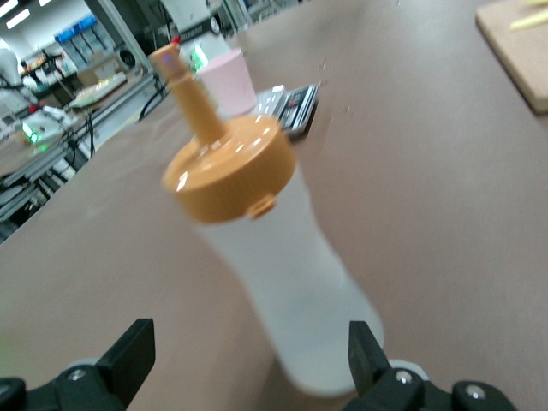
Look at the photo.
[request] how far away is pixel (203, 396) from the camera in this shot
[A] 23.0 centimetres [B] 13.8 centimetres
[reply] [A]
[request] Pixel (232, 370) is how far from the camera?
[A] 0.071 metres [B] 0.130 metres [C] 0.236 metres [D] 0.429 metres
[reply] [C]
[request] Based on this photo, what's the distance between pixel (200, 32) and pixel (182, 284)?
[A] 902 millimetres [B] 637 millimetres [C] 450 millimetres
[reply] [A]
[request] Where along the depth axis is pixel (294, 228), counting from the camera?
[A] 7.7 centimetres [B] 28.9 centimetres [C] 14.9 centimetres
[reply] [C]
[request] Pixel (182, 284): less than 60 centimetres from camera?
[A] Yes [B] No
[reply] [A]
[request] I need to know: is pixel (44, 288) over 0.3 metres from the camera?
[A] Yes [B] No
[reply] [A]
